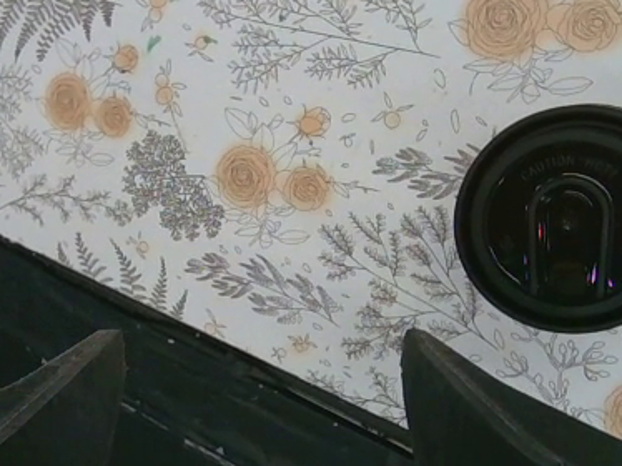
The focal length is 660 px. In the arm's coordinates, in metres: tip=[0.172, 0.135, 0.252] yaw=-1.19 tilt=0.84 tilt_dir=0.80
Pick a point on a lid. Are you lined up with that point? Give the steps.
Lid: at (577, 212)
Where the gripper would land if lowered vertically: (441, 247)
Error right in the picture: about 0.066 m
Error up in the picture: about 0.026 m
Picture right, in the arm's axes = (cos(yaw), sin(yaw)) = (cos(-1.19), sin(-1.19)) = (0.372, -0.928)
Picture up, in the arm's axes = (-sin(yaw), cos(yaw)) = (0.928, 0.372)
Move = error right * picture right + error up * picture up = 0.066 * (0.372, -0.928) + 0.026 * (0.928, 0.372) = (0.049, -0.052) m
Goal = tip + move = (0.172, 0.135) + (0.049, -0.052) = (0.221, 0.083) m
Distance to move = sqrt(0.049^2 + (-0.052)^2) = 0.071 m
Lined up (within 0.02 m)? 0.071 >= 0.02, so no
